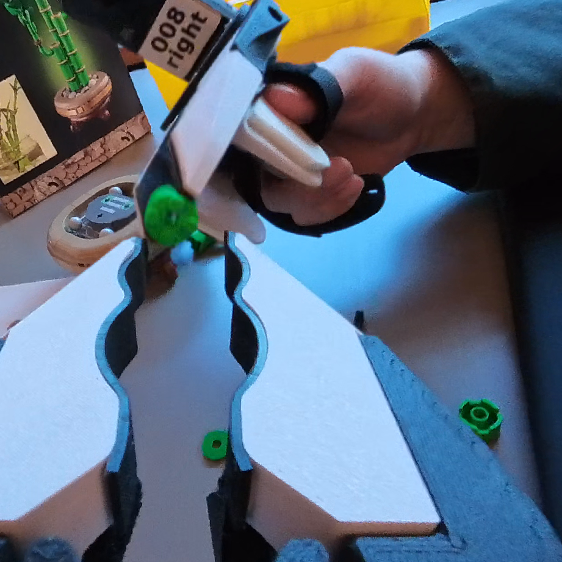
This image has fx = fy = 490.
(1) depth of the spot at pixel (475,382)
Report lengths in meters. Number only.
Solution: 0.249
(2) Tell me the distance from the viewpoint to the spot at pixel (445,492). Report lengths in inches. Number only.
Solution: 2.8
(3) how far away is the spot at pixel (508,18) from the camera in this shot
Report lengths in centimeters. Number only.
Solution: 28.6
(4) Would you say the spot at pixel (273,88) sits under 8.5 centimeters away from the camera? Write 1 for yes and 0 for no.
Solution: 0
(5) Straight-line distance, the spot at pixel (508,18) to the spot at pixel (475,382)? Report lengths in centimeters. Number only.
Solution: 19.0
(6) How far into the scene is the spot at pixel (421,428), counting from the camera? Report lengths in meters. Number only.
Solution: 0.081
